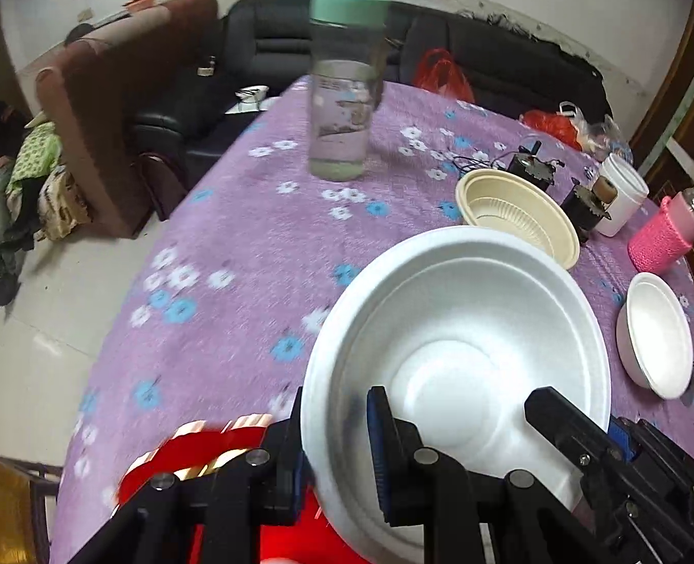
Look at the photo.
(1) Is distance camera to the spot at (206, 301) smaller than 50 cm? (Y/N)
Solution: Y
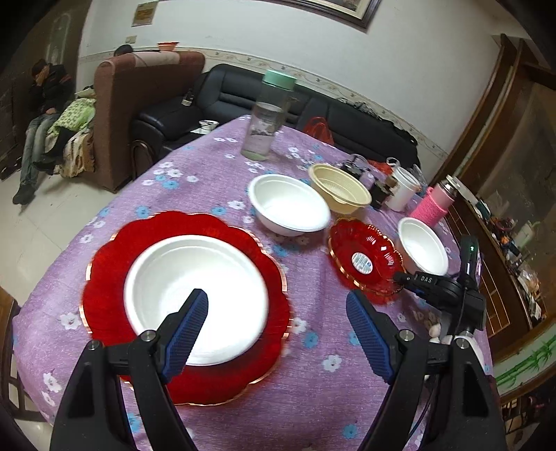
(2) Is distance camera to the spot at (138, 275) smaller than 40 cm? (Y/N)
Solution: Y
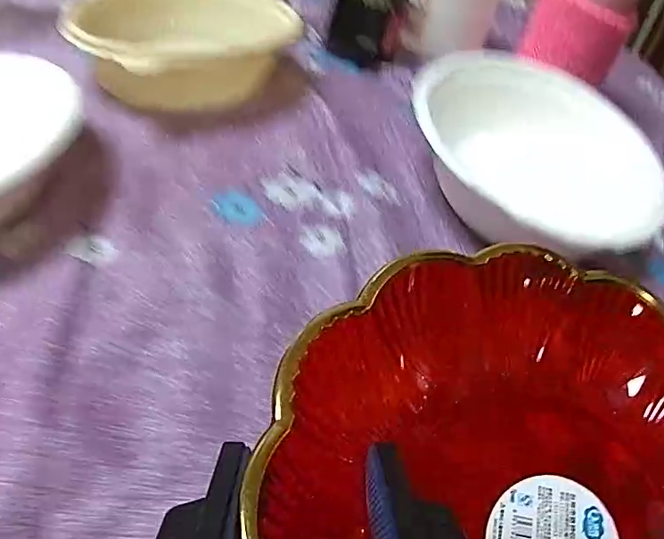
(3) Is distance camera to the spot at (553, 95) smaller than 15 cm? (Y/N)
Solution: N
